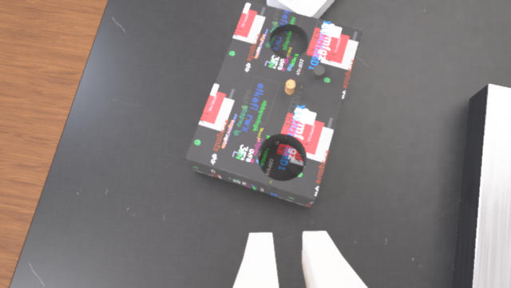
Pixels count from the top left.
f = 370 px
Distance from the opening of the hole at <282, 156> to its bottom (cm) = 2.6
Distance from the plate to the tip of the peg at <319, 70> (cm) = 0.8
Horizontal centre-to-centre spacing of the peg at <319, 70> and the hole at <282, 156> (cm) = 7.2
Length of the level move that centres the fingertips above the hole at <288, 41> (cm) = 16.5
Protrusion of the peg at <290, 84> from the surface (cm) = 1.1
